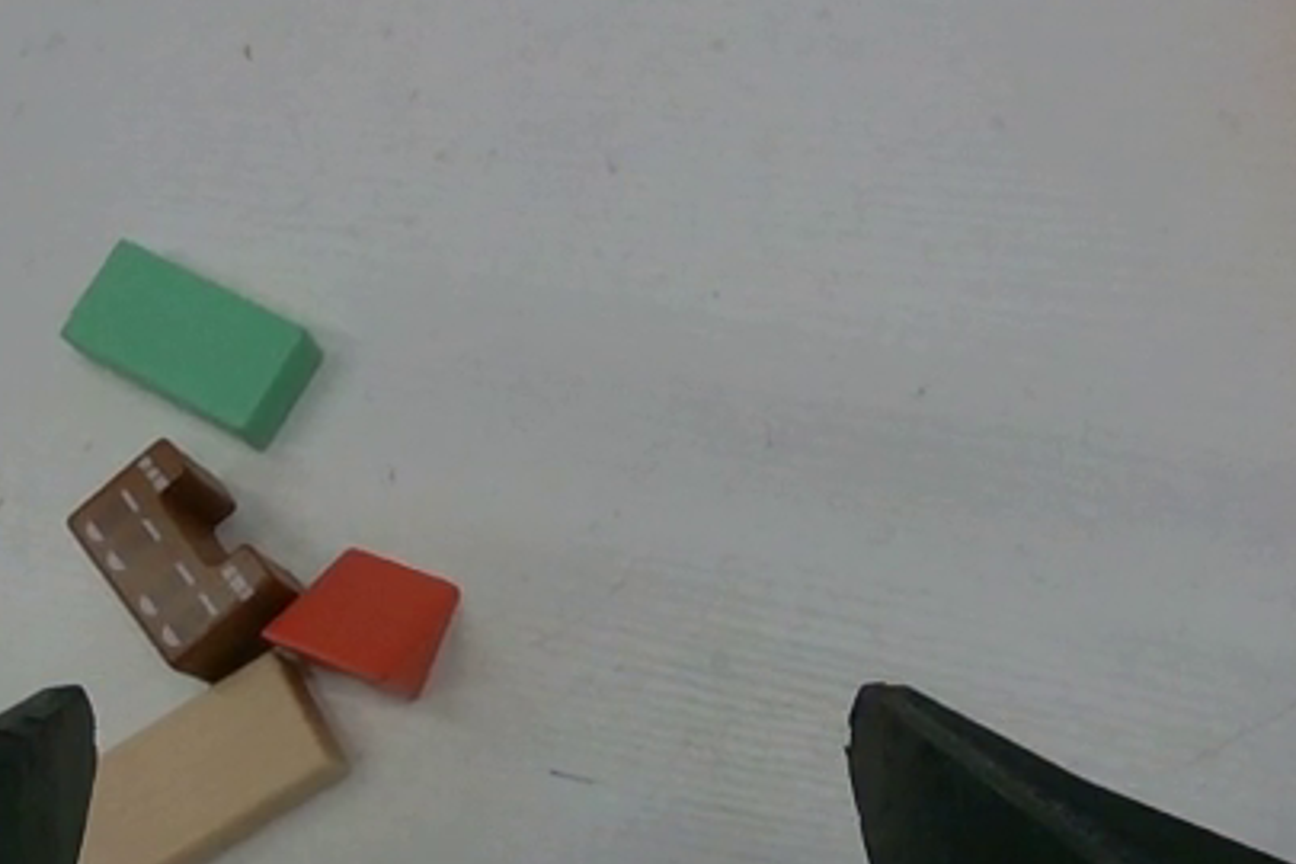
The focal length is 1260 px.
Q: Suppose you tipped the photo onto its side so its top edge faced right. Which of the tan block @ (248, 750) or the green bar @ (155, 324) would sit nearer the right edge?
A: the green bar
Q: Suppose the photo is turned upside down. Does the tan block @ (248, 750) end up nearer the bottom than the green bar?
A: no
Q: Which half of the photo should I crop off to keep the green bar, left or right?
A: right
